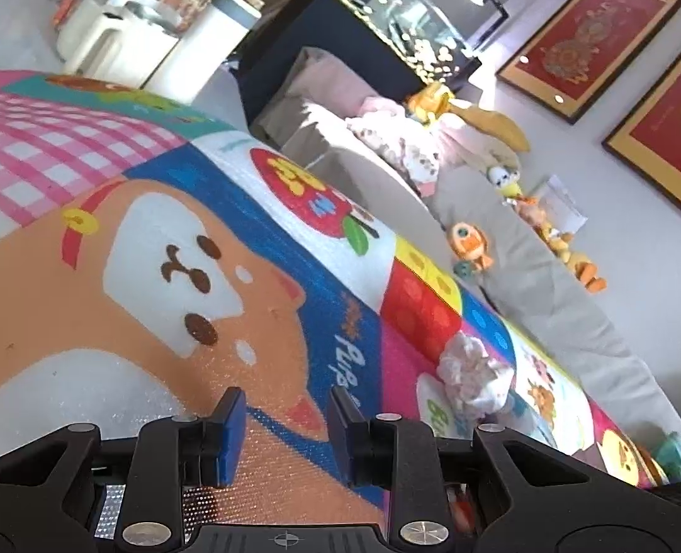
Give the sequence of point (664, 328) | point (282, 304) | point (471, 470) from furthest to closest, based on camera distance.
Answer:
point (664, 328) → point (282, 304) → point (471, 470)

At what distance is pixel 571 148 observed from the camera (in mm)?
1860

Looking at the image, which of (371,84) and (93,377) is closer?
(93,377)

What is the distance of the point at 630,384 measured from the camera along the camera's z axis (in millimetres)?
1102

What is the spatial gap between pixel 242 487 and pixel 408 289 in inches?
11.95

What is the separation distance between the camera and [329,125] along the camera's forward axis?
1.690 metres

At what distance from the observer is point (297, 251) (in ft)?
1.075

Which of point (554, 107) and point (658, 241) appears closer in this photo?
point (658, 241)

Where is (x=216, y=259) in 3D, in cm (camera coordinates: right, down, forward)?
(-6.3, -0.9, 23.5)

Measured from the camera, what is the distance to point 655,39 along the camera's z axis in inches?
65.40

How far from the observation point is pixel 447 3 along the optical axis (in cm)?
289.2

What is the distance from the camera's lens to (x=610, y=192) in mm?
1640

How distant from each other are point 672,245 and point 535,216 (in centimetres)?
55.9

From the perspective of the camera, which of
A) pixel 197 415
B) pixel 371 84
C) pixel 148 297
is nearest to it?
pixel 197 415

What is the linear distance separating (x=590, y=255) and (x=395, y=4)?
157.3 centimetres

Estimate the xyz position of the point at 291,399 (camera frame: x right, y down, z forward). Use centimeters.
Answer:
(-2.1, 5.5, 20.4)

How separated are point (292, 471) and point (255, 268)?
0.416 ft

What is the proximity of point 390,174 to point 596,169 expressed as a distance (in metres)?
0.901

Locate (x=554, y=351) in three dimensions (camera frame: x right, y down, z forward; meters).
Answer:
(0.647, 0.219, 1.301)

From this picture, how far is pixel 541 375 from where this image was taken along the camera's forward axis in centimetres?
54.2

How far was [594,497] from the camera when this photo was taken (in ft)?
0.215

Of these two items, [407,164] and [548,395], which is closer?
[548,395]

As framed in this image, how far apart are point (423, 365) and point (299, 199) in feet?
0.561
